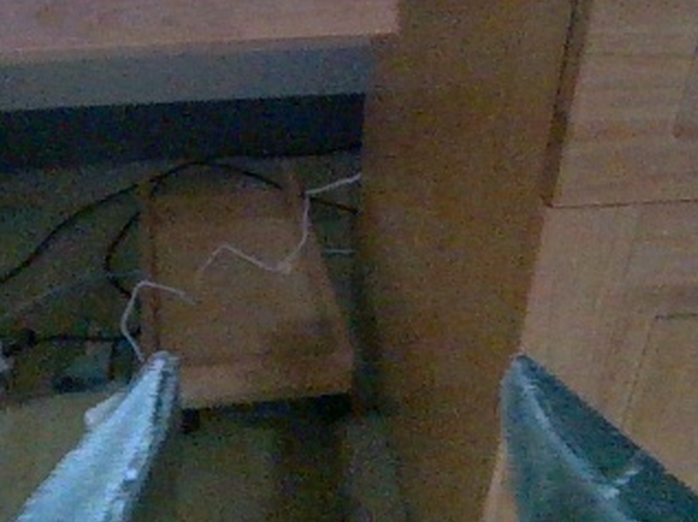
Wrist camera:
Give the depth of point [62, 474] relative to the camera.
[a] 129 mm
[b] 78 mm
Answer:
b
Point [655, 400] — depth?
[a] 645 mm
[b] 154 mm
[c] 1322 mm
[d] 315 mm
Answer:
a
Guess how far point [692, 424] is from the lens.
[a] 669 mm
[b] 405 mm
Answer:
a
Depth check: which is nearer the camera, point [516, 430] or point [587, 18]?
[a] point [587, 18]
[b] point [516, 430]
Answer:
b
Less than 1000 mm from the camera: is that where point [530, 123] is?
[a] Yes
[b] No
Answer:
a
